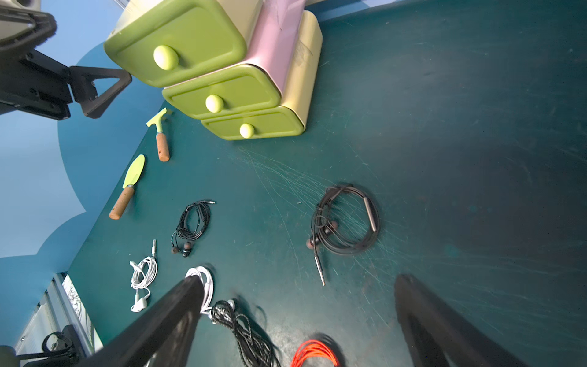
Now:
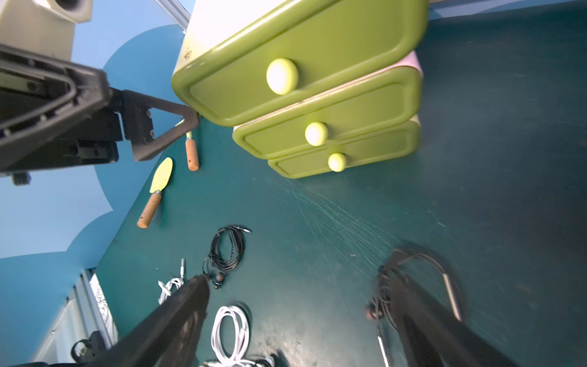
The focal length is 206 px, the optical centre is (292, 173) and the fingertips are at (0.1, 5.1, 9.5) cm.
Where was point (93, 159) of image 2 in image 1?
[49, 110]
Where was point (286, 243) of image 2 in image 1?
[246, 206]
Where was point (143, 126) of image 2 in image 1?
[89, 91]
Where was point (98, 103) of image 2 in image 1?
[50, 31]
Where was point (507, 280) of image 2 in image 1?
[409, 194]
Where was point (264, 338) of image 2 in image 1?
[227, 287]
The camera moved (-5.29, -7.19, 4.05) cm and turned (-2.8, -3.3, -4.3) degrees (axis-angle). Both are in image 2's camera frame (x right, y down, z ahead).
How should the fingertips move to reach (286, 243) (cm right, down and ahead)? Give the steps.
Match in image 1: (246, 206)
Lens distortion: small
Corrected for the turn = (246, 206) rotated by (2.8, 3.3, 4.3) degrees = (257, 192)
Disparity in y = 192 - 243 = -51 px
Pixels from centre = 192 - 173 = 19 px
Depth = (focal length · move down - pixels from centre · move ahead) / disparity = (206 · (-7.19) - 19 · 4.05) / (-51) = (-1481.14 - 76.95) / (-51) = -1558.09 / (-51) = 30.6 cm
Right of the camera ≈ -0.9 cm
Down from the camera ≈ 9.7 cm
From the fingertips = (right, down, depth) - fingertips = (-0.9, 9.7, 30.6) - (0.1, 5.1, 9.5) = (-1.0, 4.6, 21.1) cm
Would the fingertips close on that exact spot? no
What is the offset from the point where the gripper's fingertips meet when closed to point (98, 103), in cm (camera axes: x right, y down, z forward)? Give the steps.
Match in image 1: (50, 31)
Lens distortion: small, but non-square pixels can throw off triangulation
Depth by eye ≈ 11.3 cm
Right of the camera ≈ -10.7 cm
Down from the camera ≈ -3.6 cm
From the fingertips = (right, down, depth) - fingertips = (-10.7, -3.6, 11.3) - (0.1, 5.1, 9.5) = (-10.8, -8.7, 1.8) cm
Would the fingertips close on that exact spot? no
